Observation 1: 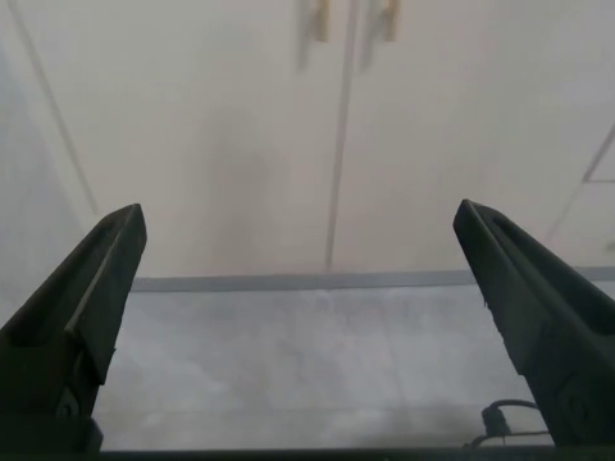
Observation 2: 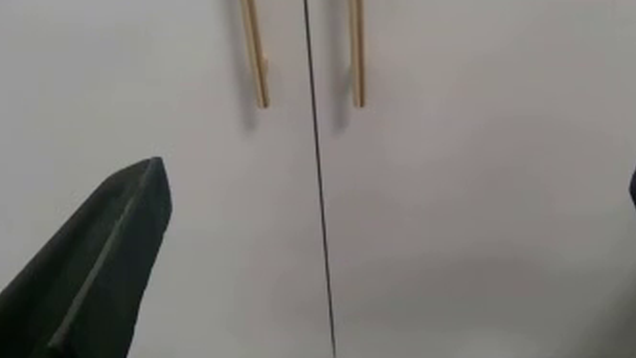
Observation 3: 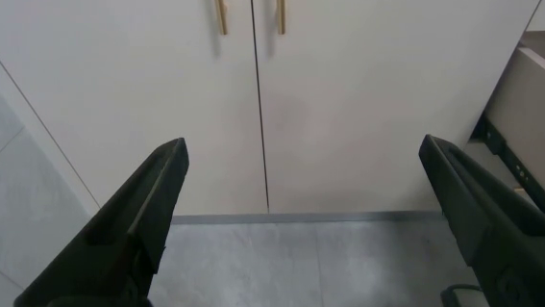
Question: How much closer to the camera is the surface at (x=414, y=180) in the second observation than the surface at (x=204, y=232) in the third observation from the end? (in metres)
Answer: 0.107 m

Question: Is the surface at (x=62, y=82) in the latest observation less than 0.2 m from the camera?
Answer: no

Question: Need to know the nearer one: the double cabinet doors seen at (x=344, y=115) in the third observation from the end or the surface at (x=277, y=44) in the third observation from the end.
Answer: the surface at (x=277, y=44) in the third observation from the end

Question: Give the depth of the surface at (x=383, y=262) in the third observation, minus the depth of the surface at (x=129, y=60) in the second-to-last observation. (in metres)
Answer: 0.230 m

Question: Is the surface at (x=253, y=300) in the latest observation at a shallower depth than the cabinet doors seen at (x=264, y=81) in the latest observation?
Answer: no

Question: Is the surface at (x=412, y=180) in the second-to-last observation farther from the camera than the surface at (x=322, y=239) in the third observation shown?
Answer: no

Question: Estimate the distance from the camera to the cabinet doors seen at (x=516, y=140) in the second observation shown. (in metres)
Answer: 0.582 m

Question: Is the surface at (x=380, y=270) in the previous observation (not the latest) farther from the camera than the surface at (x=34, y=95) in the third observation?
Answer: yes

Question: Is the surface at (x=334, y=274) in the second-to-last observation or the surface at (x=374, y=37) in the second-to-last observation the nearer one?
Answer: the surface at (x=374, y=37) in the second-to-last observation

